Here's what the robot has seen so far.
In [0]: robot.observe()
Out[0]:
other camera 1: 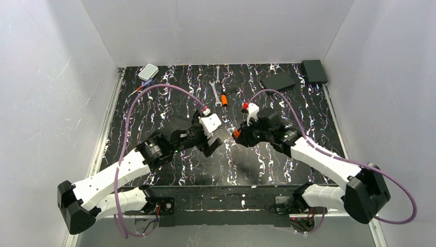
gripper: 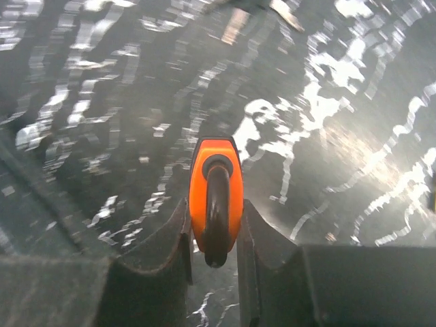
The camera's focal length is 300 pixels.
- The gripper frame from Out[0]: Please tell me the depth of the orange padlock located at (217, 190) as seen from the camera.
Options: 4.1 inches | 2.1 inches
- 4.1 inches
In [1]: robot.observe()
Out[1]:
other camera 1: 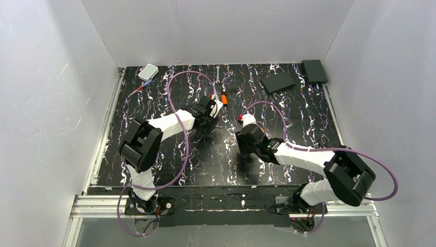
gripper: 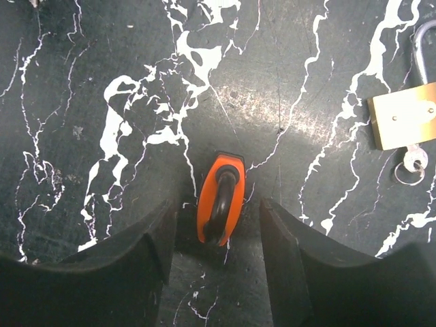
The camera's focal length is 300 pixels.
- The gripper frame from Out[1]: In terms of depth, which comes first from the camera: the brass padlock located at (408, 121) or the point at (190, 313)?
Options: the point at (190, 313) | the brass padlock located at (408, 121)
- the brass padlock located at (408, 121)
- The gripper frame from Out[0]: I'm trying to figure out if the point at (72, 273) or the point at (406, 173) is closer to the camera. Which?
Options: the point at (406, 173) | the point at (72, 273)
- the point at (72, 273)
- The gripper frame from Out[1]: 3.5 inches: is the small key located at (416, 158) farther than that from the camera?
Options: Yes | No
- Yes
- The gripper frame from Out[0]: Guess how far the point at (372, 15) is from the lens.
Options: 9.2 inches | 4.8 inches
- 9.2 inches
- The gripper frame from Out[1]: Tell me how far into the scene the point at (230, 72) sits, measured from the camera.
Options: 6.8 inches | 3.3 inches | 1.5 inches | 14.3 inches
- 6.8 inches
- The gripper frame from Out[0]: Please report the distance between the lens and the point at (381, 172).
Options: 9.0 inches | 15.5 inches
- 9.0 inches
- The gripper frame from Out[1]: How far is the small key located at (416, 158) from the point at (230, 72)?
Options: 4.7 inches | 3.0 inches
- 4.7 inches
